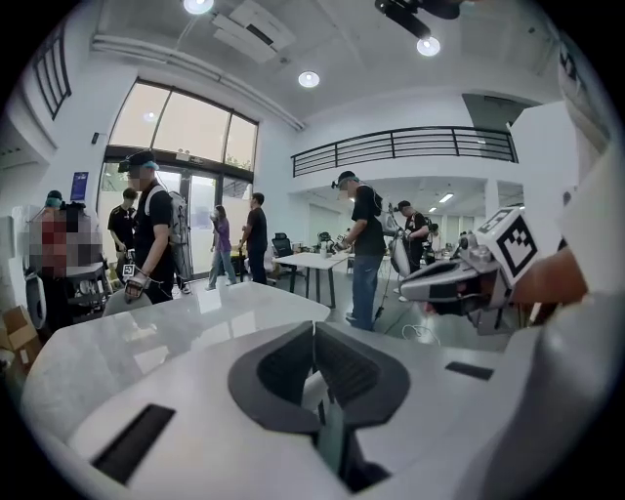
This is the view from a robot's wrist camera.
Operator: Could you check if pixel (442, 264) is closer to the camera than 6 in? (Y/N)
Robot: N.
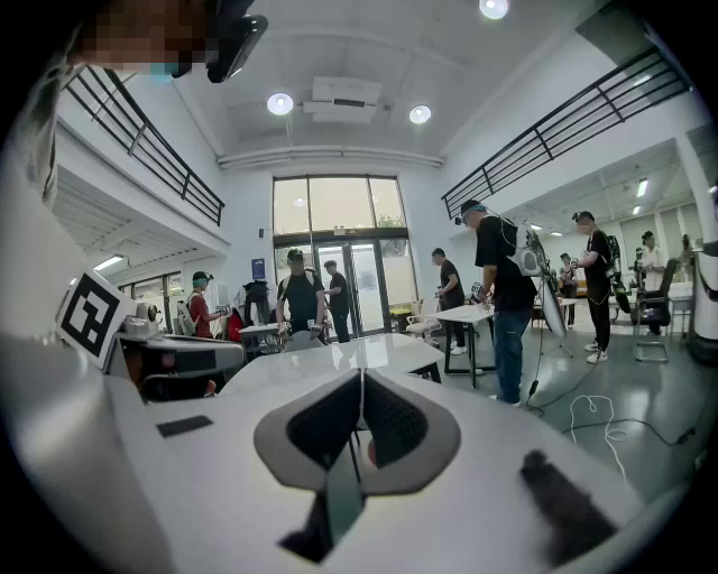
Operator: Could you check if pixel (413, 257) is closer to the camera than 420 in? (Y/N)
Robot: Y.
